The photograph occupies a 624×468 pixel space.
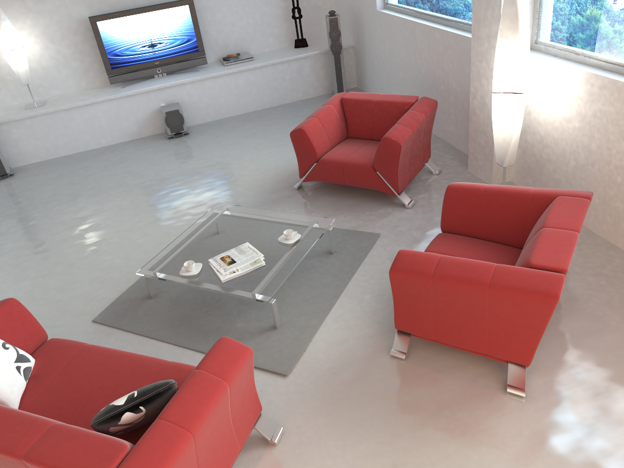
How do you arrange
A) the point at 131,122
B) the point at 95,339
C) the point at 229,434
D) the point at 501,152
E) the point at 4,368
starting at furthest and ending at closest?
the point at 131,122
the point at 501,152
the point at 95,339
the point at 4,368
the point at 229,434

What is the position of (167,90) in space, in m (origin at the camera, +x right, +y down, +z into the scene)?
(-1.95, -1.94, 7.29)

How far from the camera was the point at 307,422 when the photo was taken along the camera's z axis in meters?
3.05

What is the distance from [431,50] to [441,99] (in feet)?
1.72

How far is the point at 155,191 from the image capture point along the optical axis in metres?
5.92

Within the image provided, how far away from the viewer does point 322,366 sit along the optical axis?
11.2 feet

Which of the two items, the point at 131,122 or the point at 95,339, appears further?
the point at 131,122

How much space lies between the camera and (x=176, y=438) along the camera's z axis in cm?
223

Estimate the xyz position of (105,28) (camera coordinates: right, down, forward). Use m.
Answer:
(-2.68, -2.67, 7.02)

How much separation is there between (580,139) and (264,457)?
322 centimetres

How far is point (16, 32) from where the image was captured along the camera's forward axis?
21.9 feet

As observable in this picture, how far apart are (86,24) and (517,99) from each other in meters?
5.73

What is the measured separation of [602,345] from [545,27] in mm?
2549

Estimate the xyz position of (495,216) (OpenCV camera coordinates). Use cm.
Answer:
(123, -12, 361)

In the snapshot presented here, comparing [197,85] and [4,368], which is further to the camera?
[197,85]

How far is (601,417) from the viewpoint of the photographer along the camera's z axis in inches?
112

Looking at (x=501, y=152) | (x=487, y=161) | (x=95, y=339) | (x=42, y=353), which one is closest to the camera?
(x=42, y=353)

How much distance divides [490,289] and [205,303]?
7.12ft

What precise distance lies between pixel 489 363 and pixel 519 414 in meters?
0.39

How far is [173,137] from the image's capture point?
24.0 feet

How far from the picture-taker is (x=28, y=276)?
15.6 feet

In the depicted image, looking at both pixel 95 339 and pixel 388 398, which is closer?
pixel 388 398

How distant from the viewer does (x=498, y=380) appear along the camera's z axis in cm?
313
